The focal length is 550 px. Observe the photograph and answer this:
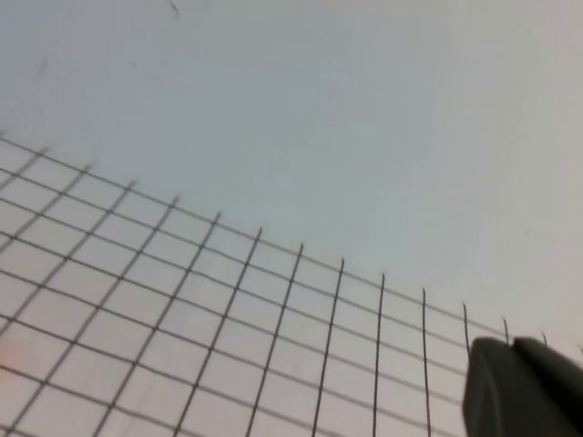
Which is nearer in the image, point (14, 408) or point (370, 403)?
point (14, 408)

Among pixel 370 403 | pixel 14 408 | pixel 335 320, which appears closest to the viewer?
pixel 14 408

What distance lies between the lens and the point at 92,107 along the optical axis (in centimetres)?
51.2

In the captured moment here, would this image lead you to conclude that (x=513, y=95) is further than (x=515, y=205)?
No

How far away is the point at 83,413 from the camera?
33.9 centimetres

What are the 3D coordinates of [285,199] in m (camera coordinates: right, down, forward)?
(0.001, -0.024, 0.522)

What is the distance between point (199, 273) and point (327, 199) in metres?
0.139

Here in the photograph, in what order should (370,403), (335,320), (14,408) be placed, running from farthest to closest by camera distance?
(335,320)
(370,403)
(14,408)

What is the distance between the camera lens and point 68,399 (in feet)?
1.127

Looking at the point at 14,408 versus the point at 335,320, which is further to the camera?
the point at 335,320

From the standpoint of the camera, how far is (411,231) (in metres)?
0.519

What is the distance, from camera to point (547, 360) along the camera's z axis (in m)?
0.100

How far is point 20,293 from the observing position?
39.2 cm

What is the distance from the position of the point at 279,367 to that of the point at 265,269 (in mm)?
105

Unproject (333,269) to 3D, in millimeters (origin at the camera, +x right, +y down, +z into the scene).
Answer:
(48, 43, 527)

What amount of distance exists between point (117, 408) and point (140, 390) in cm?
2.0

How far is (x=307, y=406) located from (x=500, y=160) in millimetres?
257

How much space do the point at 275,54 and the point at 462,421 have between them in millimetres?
330

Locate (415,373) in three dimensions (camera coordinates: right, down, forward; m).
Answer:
(0.109, 0.124, 0.460)

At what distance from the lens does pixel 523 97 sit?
43.4 centimetres

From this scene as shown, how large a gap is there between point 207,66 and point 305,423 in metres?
0.296

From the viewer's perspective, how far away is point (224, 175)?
52.0 cm

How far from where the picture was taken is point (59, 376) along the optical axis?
0.354m
